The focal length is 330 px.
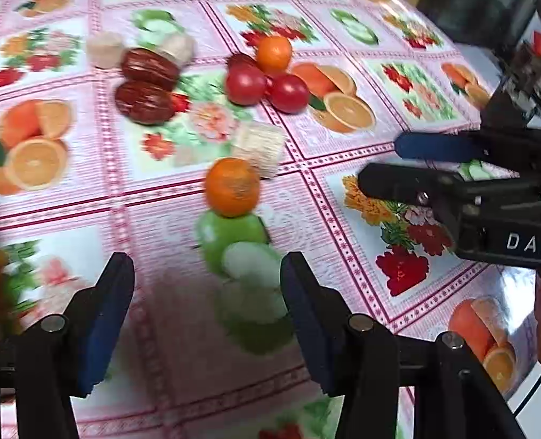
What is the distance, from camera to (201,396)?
139 millimetres

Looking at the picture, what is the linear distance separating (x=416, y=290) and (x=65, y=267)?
0.206 m

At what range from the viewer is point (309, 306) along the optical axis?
3.69 inches

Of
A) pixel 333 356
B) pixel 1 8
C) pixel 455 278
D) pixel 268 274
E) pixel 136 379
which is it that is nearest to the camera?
pixel 333 356

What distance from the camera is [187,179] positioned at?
0.194m

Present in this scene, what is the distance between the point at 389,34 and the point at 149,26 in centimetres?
30.9

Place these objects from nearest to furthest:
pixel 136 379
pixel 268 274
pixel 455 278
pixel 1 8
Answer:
pixel 136 379, pixel 268 274, pixel 455 278, pixel 1 8

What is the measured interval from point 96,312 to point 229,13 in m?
0.334

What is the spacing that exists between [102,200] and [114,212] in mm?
11

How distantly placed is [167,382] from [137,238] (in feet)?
0.261

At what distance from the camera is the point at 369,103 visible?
0.914 feet

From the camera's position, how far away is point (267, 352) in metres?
0.158

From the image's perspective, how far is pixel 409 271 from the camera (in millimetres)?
200

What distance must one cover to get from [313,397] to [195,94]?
0.714 feet

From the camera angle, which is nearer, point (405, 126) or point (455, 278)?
point (455, 278)

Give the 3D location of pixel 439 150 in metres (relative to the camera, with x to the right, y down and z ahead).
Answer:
(0.107, -0.038, 0.183)

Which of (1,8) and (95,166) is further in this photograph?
(1,8)

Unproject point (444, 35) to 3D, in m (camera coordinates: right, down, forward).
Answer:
(0.303, -0.279, 0.422)

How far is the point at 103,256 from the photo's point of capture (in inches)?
6.23

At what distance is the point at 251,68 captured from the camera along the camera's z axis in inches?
8.77

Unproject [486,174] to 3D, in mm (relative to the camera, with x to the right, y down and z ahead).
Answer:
(222, -35, 279)

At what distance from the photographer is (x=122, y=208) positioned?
174 millimetres

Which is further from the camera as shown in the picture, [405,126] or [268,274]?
[405,126]
